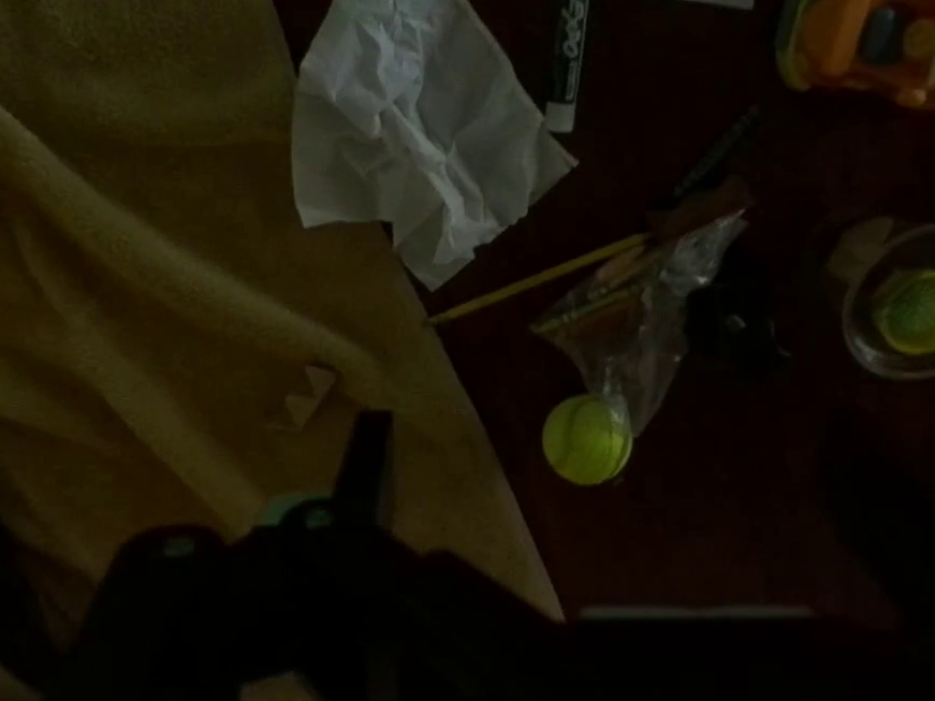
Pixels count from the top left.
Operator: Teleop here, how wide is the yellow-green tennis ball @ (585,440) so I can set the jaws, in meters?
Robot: Something like 0.06 meters.
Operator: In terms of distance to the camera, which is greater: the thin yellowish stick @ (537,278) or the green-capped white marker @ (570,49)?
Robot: Farther: the thin yellowish stick
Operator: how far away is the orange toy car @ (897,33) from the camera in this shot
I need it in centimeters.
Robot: 43 centimeters, roughly.
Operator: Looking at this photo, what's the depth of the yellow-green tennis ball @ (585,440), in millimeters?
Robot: About 537 millimeters.
